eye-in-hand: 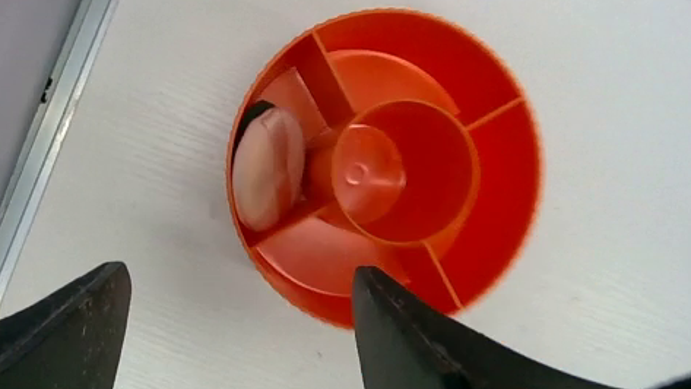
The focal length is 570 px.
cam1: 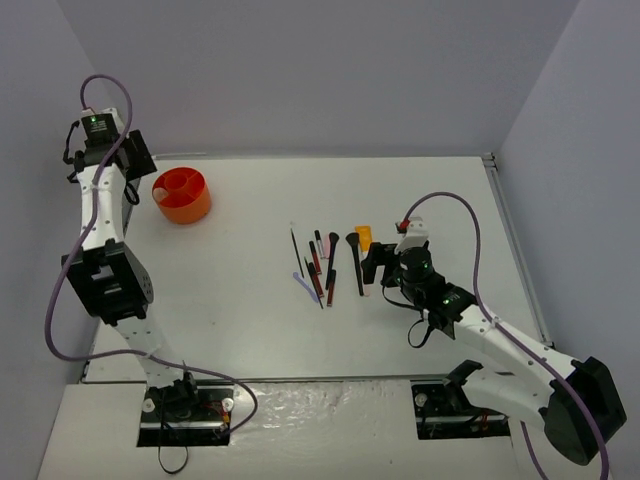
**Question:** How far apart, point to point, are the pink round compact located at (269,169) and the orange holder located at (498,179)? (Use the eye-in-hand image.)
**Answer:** 11.6 cm

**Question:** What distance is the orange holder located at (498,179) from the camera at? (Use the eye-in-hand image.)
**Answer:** 28.4 cm

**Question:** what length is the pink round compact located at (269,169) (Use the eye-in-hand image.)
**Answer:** 5.9 cm

